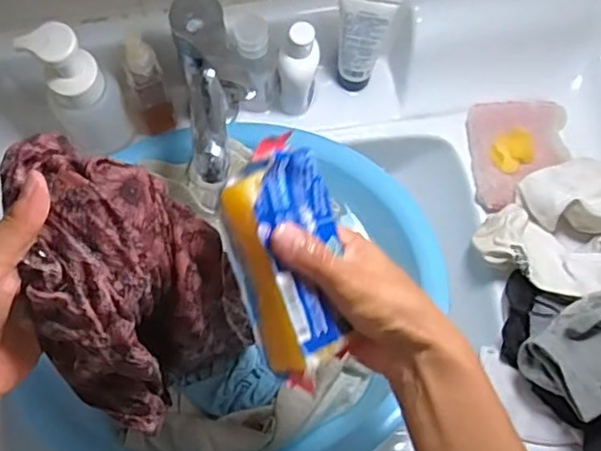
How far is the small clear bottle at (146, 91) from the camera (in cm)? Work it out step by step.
Edges: (132, 36), (161, 134)
Physical size: about 9.5 cm
Size in the image = sqrt((161 - 132)^2 + (134 - 36)^2) = 102 px
Focal length: about 630 px
Depth = focal length * physical size / size in the image = 630 * 9.5 / 102 = 58.7 cm
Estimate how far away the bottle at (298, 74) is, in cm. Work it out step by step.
Edges: (304, 21), (288, 116)
Physical size: about 9.2 cm
Size in the image = sqrt((304 - 288)^2 + (116 - 21)^2) = 96 px
Depth = focal length * physical size / size in the image = 630 * 9.2 / 96 = 60.4 cm
